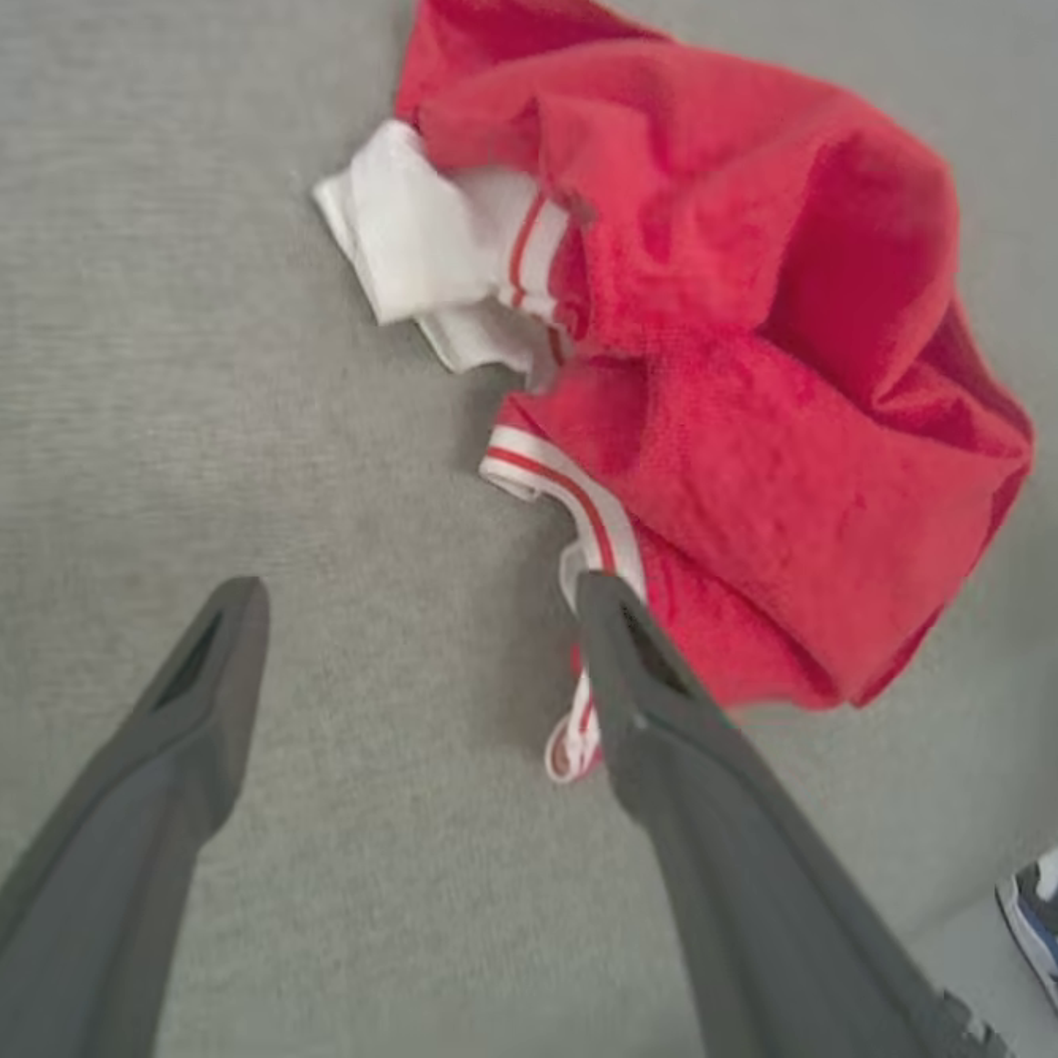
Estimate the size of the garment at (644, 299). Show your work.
Actual span: about 20.1 cm
Edge pixels: (389, 123), (989, 538)
Span in pixels = sqrt((989 - 389)^2 + (538 - 123)^2) = 730 px
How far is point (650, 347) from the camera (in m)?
0.180
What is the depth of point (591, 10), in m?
0.227
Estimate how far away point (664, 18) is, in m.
0.328
